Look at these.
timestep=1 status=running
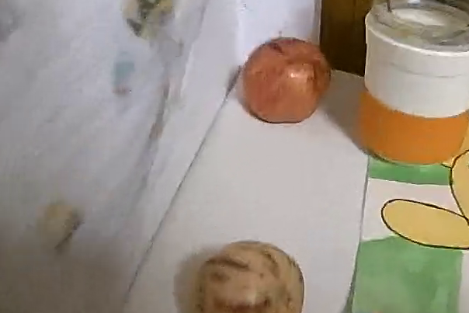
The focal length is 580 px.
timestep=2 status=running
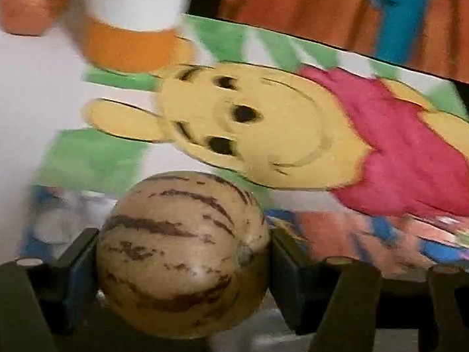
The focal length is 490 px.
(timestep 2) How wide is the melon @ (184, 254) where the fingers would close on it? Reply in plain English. Best guess: 4.8 centimeters.
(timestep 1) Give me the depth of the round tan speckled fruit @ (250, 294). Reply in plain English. That's 25.0 centimeters.
